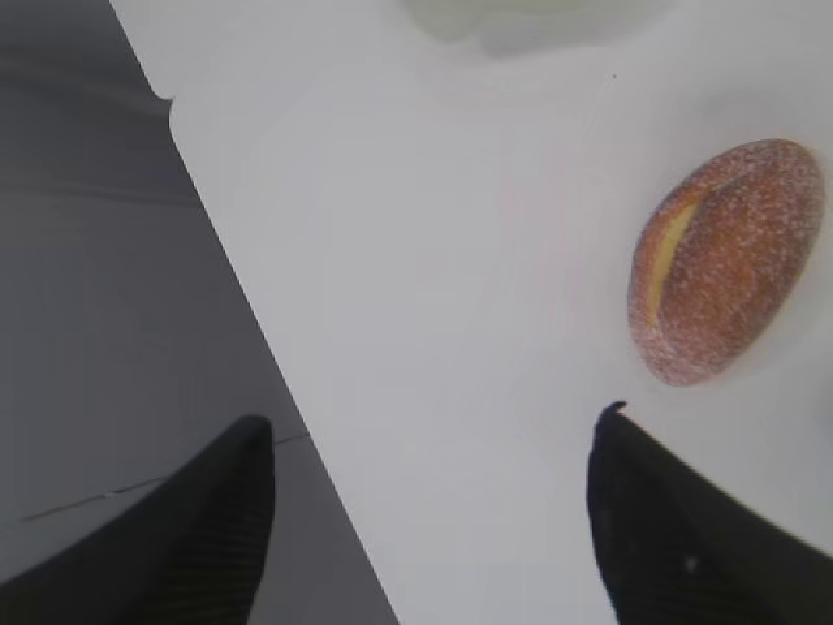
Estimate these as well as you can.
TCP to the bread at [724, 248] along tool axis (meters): 0.143
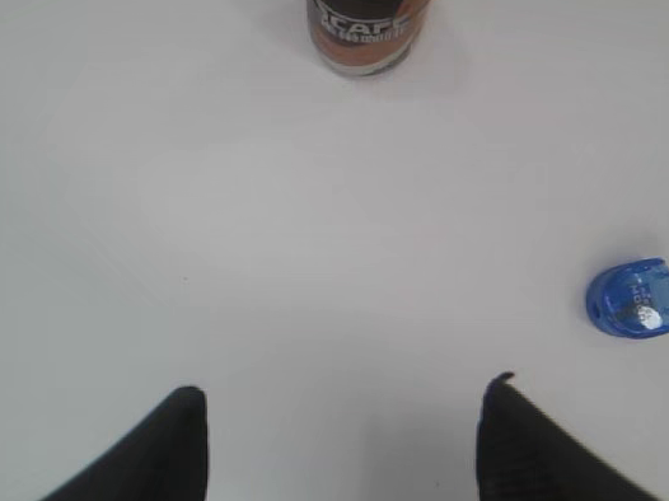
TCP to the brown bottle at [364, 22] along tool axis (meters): 0.177
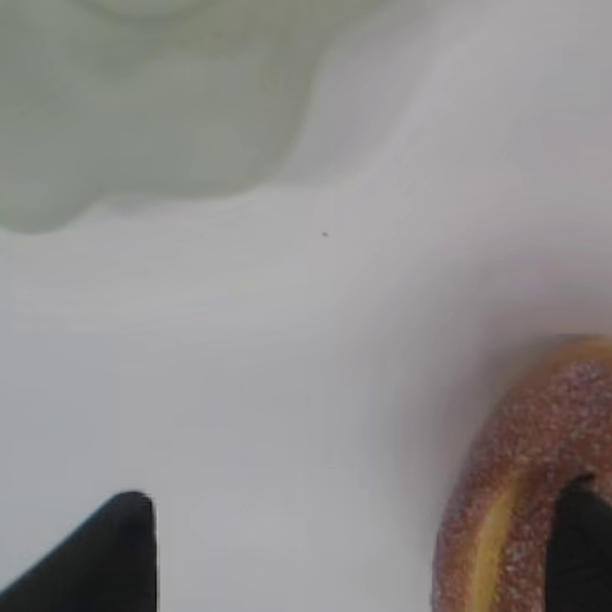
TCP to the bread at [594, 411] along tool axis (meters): 0.091
